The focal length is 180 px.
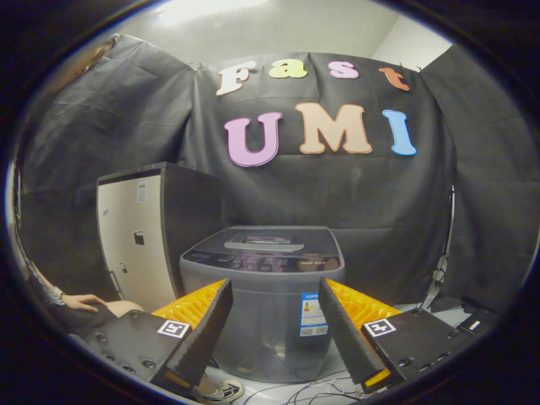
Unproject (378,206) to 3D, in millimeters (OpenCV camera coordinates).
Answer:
(495, 15, 738)

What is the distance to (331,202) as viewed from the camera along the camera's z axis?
77.9 centimetres

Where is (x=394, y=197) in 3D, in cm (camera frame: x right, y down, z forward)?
(58.0, -3.2, 72.2)

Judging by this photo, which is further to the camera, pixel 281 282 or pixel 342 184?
pixel 342 184

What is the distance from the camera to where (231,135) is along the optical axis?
875mm

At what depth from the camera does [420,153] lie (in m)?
0.695

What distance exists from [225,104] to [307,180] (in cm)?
69.1

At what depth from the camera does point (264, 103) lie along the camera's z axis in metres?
0.839

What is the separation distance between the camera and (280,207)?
0.824m

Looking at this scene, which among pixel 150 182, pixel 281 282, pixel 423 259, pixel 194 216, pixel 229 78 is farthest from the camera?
pixel 229 78

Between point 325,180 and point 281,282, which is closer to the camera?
point 281,282

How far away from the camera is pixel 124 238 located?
1.315ft

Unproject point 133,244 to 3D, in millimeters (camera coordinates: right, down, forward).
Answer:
(-377, 127, 392)

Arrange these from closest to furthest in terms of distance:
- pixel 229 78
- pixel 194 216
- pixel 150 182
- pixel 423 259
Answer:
pixel 150 182, pixel 194 216, pixel 423 259, pixel 229 78

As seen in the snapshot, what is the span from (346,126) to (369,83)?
0.457m

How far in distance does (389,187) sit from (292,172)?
0.467 meters

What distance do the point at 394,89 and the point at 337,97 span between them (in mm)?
442

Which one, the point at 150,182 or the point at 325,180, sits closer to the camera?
the point at 150,182

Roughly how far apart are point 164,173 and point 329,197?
0.650 meters

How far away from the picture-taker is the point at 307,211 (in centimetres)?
80.3

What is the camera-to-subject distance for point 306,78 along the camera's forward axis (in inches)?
31.67

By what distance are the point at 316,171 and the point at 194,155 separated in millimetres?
647

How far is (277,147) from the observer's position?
0.817 meters
